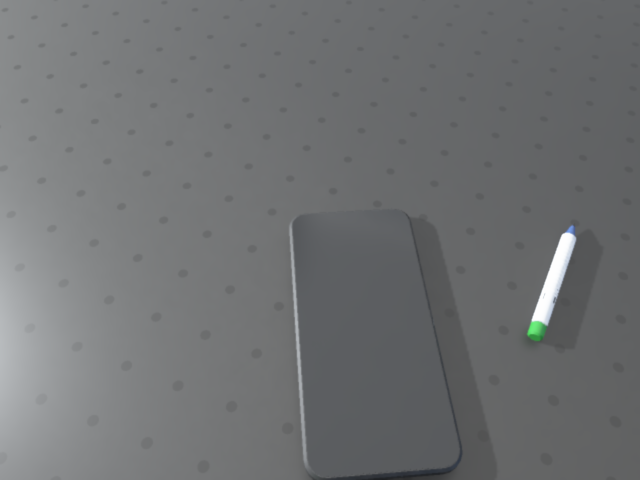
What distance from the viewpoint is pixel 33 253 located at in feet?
1.078

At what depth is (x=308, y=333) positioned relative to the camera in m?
0.292

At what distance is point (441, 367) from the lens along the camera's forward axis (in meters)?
0.282

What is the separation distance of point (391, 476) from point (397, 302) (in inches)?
3.62

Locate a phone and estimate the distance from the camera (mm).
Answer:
(368, 351), 286 mm

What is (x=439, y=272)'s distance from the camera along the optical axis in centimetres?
32.5

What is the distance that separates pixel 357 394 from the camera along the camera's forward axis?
273mm

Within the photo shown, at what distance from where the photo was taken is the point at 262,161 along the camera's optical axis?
0.376 metres

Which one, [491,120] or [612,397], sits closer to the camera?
[612,397]

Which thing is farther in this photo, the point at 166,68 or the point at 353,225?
the point at 166,68

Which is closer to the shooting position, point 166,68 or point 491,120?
point 491,120

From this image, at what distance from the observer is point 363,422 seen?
26.4 cm

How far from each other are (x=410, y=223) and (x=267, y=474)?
16.7cm

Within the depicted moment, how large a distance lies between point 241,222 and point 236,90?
129 millimetres

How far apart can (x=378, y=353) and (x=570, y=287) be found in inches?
5.00

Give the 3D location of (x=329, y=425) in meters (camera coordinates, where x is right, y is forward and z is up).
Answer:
(0.005, 0.263, -0.091)

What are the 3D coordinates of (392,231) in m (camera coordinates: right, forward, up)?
(0.045, 0.332, 0.005)

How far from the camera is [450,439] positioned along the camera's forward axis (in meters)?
0.260
